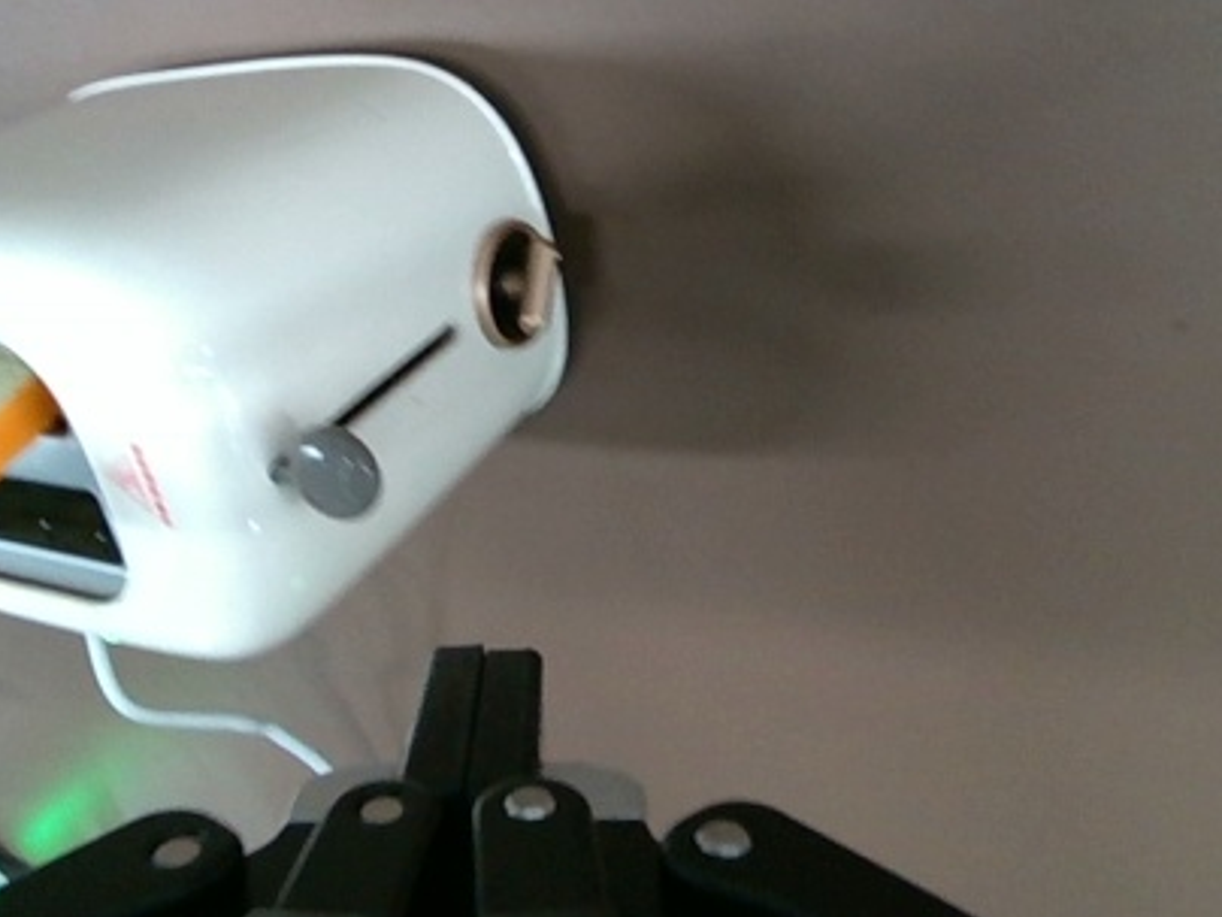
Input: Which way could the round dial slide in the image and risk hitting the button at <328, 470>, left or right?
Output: Left
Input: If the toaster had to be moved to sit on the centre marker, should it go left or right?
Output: Right
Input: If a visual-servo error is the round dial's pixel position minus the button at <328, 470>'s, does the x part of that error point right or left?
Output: Right
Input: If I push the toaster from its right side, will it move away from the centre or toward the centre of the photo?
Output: Away from the centre
